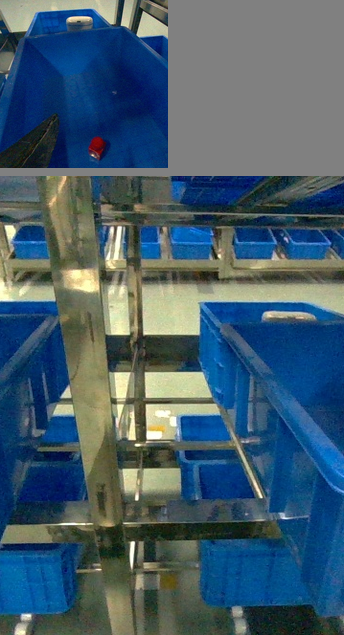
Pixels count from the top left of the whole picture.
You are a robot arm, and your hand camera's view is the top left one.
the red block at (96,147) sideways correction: 1 in to the left.
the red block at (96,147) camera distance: 12 in.
